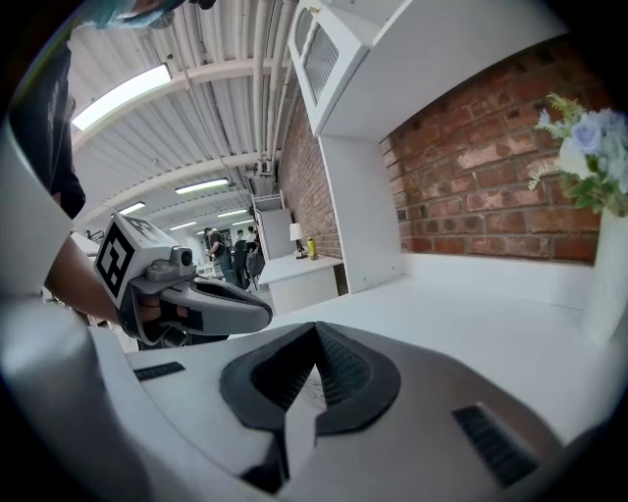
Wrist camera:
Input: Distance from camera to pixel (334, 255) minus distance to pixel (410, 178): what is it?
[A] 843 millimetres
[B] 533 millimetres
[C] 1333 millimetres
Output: [A]
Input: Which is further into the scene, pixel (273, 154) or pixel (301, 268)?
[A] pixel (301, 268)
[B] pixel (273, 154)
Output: [B]
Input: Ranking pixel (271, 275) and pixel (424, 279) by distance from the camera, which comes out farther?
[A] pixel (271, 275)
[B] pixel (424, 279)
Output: [A]
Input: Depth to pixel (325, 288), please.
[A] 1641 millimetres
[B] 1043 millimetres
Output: [B]
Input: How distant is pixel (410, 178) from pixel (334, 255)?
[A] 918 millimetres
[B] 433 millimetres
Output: [A]
